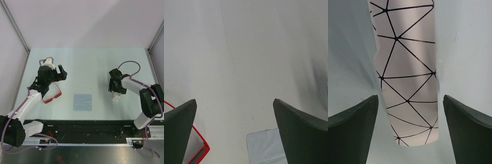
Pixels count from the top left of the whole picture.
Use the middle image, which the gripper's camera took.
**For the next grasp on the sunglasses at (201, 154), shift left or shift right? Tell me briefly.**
Horizontally, the sunglasses at (201, 154) is offset from the gripper to the left.

